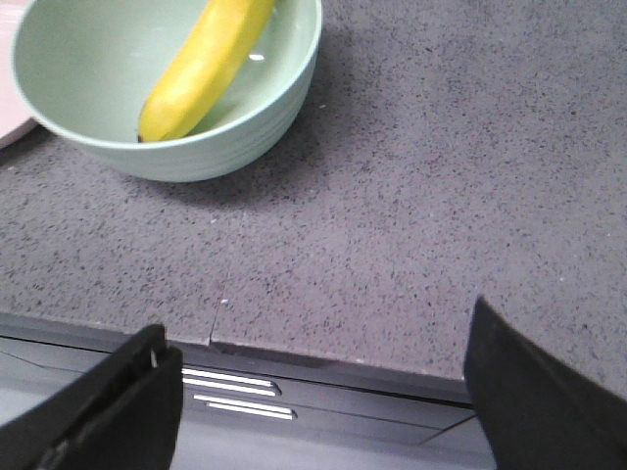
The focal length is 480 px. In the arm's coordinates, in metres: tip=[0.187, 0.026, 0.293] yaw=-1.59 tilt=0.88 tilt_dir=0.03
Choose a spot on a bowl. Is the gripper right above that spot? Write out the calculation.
Bowl: at (90, 58)
Spot straight below the gripper: (342, 438)
Gap right in the picture: about -0.173 m
Gap up in the picture: about 0.256 m
Picture right, in the arm's axes = (cos(yaw), sin(yaw)) = (cos(-1.59), sin(-1.59)) = (-0.019, -1.000)
Picture up, in the arm's axes = (-sin(yaw), cos(yaw)) = (1.000, -0.019)
Move = gap right * picture right + gap up * picture up = -0.173 * (-0.019, -1.000) + 0.256 * (1.000, -0.019) = (0.259, 0.168) m
New position = tip + move = (0.187, 0.026) + (0.259, 0.168) = (0.446, 0.194) m
Distance to move = sqrt(0.259^2 + 0.168^2) = 0.309 m
Lined up (within 0.02 m)? 0.309 >= 0.02, so no
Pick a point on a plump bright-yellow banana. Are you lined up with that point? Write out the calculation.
Plump bright-yellow banana: at (229, 26)
Spot straight below the gripper: (342, 438)
Gap right in the picture: about -0.063 m
Gap up in the picture: about 0.250 m
Picture right, in the arm's axes = (cos(yaw), sin(yaw)) = (cos(-1.59), sin(-1.59)) = (-0.019, -1.000)
Picture up, in the arm's axes = (-sin(yaw), cos(yaw)) = (1.000, -0.019)
Move = gap right * picture right + gap up * picture up = -0.063 * (-0.019, -1.000) + 0.250 * (1.000, -0.019) = (0.251, 0.058) m
New position = tip + move = (0.187, 0.026) + (0.251, 0.058) = (0.438, 0.084) m
Distance to move = sqrt(0.251^2 + 0.058^2) = 0.258 m
Lined up (within 0.02 m)? 0.258 >= 0.02, so no
